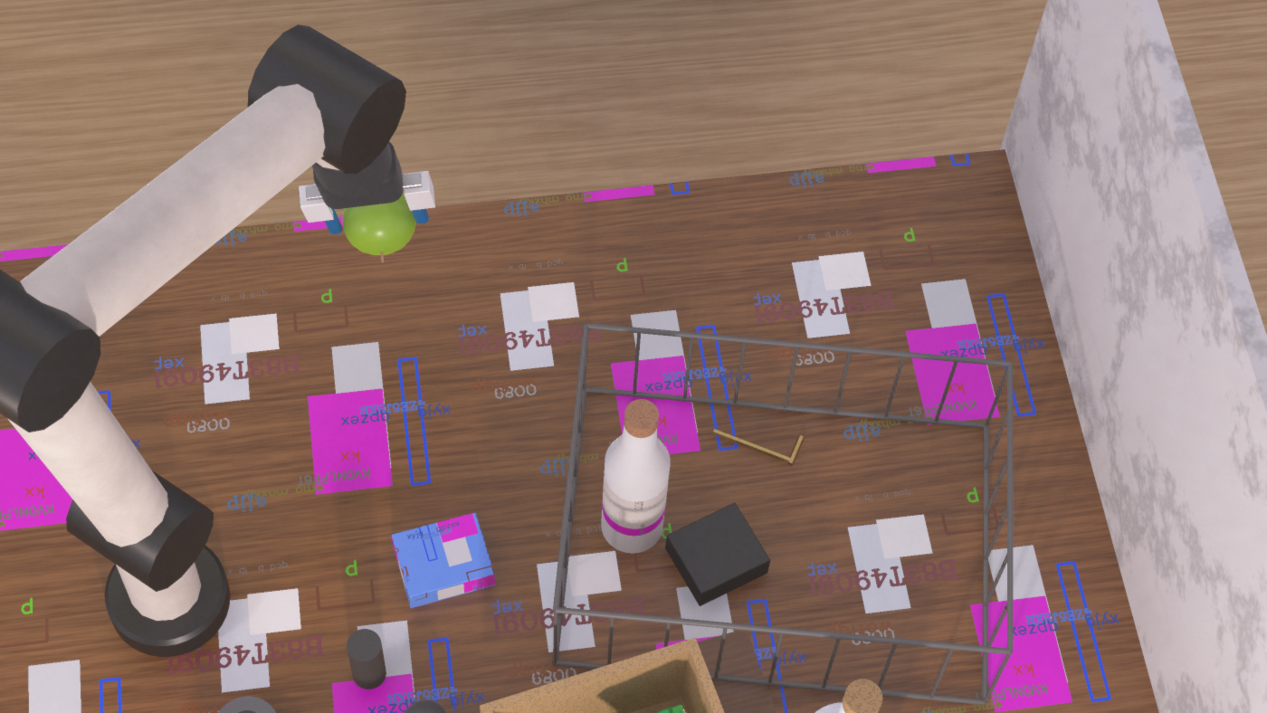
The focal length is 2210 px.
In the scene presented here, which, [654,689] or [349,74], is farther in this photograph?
[654,689]

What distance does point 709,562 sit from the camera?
82.40 inches

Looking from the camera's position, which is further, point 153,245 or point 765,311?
point 765,311

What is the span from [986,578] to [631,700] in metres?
0.371

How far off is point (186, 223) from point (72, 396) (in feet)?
0.503

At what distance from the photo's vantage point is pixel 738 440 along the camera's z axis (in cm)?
218.8

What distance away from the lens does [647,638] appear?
2088mm

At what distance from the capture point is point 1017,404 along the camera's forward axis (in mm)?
2226

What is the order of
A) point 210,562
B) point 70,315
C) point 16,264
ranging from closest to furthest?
point 70,315
point 210,562
point 16,264

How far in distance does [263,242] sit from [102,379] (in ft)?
0.723

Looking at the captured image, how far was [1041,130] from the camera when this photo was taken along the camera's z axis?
2241 millimetres

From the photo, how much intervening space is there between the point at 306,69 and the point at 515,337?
57.0 centimetres

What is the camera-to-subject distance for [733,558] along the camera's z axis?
209.6 cm

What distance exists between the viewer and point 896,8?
135.29 inches

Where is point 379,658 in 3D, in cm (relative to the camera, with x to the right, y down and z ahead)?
(-23.0, 27.4, 200.6)

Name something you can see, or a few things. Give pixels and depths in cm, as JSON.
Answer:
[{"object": "box", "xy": [717, 554], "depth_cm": 209.7}, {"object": "cylinder", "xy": [366, 659], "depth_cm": 199.2}]

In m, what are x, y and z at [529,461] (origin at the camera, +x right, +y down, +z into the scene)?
(-0.102, 0.103, 2.174)

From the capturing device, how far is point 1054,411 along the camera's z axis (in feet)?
7.294
